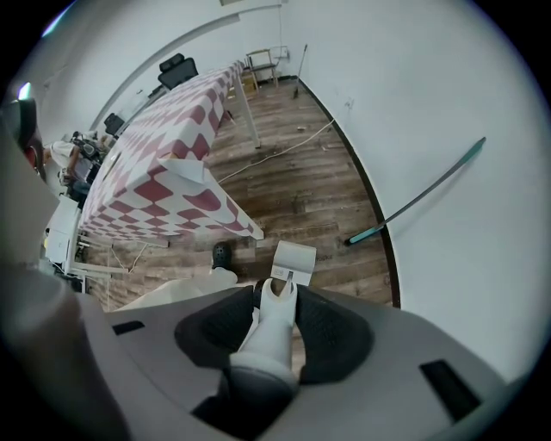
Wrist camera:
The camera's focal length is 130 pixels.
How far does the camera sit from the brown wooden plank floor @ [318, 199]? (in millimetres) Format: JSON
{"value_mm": 889}

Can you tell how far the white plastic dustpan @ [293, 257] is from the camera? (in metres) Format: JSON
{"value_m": 0.730}

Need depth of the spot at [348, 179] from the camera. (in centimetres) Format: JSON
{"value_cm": 89.7}

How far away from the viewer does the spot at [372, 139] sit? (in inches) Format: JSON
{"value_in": 24.7}

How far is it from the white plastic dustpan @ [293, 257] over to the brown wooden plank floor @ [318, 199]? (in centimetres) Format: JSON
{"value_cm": 45.4}

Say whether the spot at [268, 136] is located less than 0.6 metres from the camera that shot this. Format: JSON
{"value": false}

